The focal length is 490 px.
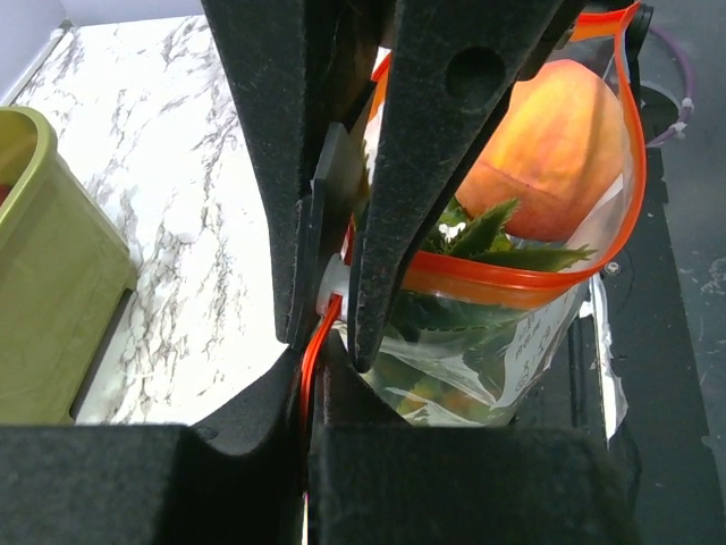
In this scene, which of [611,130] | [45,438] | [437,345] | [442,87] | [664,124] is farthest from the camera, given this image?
[664,124]

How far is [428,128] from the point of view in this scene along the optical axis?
7.0 cm

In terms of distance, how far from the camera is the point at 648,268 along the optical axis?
1.314ft

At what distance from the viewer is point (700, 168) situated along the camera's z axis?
446mm

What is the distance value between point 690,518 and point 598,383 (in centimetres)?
9.4

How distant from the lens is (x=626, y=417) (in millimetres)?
343

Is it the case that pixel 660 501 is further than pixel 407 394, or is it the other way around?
pixel 660 501

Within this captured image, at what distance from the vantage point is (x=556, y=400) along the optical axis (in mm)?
359

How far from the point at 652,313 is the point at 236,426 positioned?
0.39 meters

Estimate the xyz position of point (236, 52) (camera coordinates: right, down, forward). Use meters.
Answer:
(-0.018, -0.032, 0.070)

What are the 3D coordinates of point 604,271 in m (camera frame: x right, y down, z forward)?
(0.194, 0.000, 0.405)

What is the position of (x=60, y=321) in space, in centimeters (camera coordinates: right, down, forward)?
(-23.8, 3.9, 37.2)

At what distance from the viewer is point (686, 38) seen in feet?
1.77

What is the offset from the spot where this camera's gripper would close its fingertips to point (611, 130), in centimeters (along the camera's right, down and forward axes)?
(11.2, -7.6, 4.8)

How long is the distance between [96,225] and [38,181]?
0.08 meters

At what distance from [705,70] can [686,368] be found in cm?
33.1

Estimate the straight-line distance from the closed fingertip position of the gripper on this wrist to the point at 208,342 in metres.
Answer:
0.31

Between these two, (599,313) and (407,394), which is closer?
(407,394)

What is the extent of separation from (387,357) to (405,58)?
0.10 m

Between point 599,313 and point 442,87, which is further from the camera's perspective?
point 599,313

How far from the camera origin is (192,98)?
631 mm

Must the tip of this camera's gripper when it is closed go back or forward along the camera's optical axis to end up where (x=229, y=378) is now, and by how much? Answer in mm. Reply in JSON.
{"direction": "forward", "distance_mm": 258}

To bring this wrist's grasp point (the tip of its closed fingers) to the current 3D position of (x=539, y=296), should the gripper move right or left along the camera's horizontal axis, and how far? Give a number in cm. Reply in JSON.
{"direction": "right", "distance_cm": 5.8}

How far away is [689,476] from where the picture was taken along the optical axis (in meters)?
0.32

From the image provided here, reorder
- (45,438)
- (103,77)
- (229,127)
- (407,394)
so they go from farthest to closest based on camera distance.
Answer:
(103,77) > (229,127) > (407,394) > (45,438)

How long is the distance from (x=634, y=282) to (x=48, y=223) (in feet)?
1.48

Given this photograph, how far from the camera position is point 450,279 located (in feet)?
0.40
